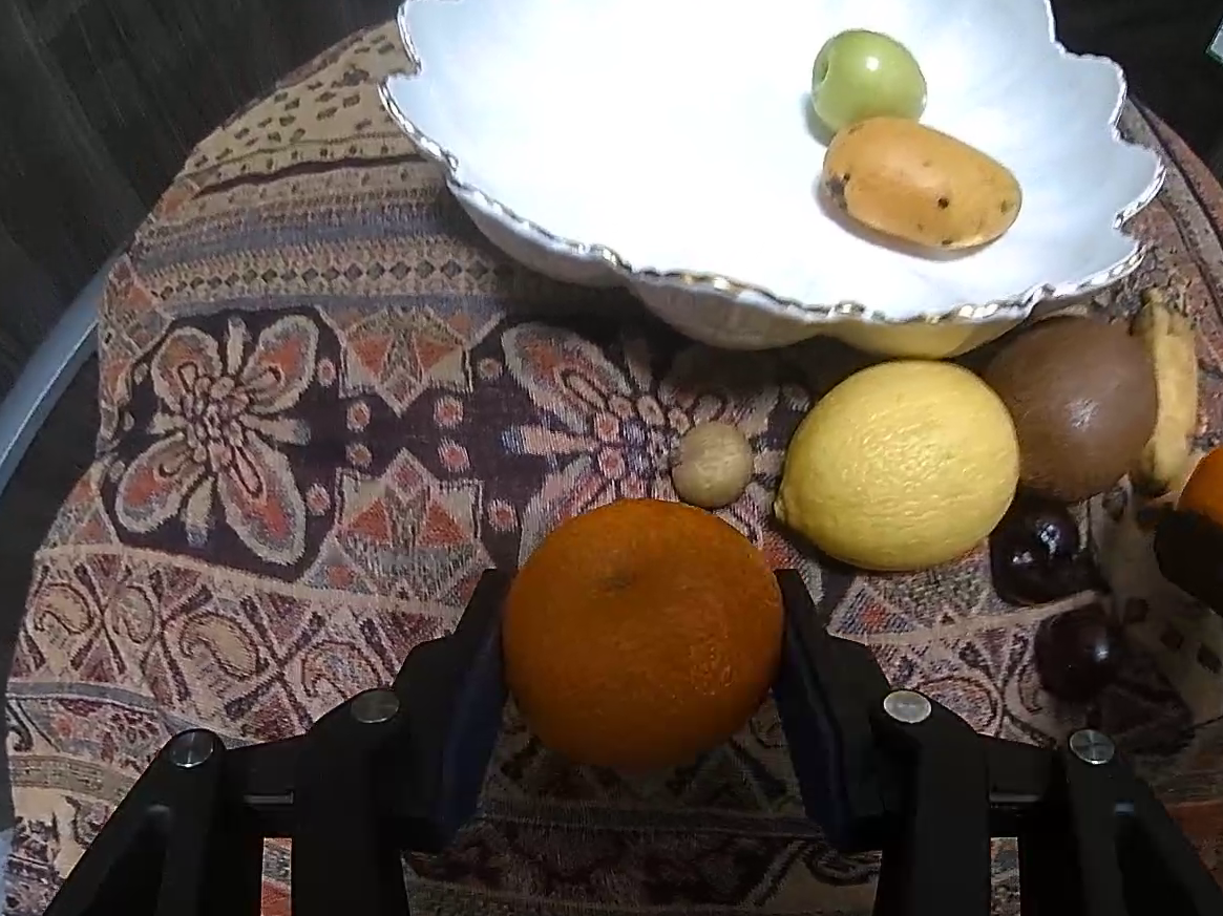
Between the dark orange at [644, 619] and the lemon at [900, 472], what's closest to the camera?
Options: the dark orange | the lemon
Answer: the dark orange
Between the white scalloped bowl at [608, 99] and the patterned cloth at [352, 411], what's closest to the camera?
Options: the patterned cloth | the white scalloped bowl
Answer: the patterned cloth
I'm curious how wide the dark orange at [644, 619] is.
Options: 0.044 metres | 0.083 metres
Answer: 0.044 metres
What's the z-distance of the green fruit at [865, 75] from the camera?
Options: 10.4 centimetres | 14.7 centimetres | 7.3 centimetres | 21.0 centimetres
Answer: 21.0 centimetres
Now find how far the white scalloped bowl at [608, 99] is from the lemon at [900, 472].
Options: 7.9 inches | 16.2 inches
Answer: 7.9 inches
